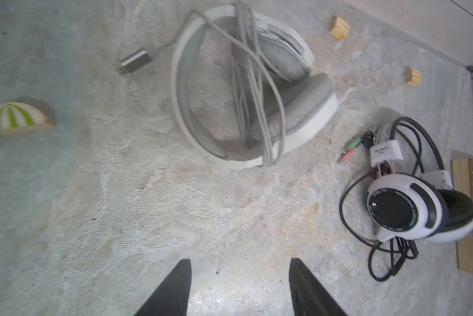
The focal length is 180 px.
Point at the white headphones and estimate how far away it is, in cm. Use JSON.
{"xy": [308, 98], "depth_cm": 20.1}
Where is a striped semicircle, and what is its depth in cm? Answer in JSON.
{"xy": [27, 116], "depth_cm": 18.8}
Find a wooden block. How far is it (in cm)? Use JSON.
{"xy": [339, 30], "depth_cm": 35.3}
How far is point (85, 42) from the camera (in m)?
0.23
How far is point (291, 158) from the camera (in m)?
0.30
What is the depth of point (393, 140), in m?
0.32
